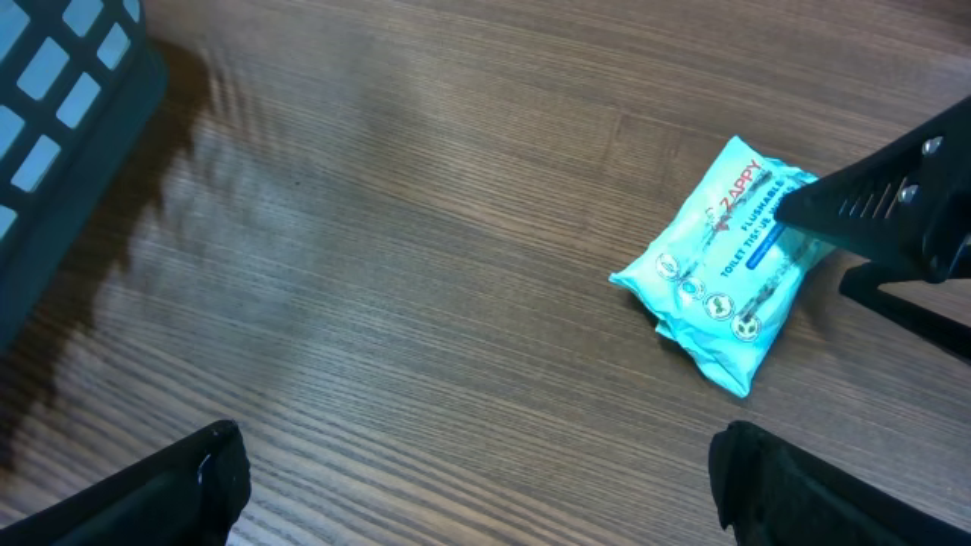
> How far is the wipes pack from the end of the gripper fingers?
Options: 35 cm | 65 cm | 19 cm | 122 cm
19 cm
